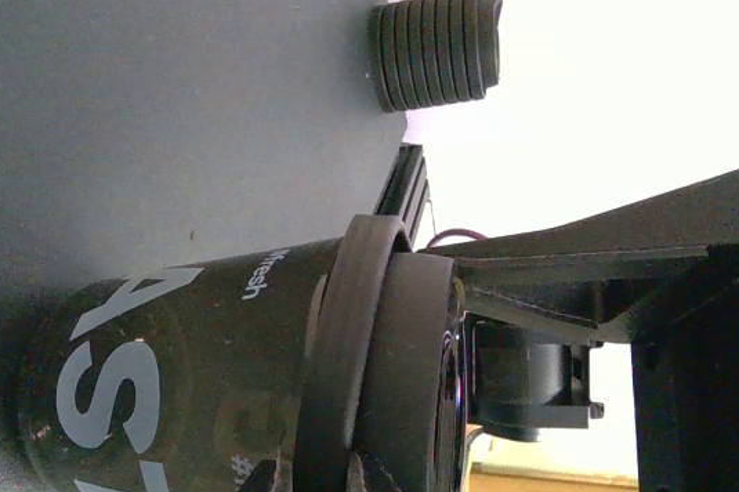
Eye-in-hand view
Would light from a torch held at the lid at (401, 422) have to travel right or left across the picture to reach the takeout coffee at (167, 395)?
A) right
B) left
B
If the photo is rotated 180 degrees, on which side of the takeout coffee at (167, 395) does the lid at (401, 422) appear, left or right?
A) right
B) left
B
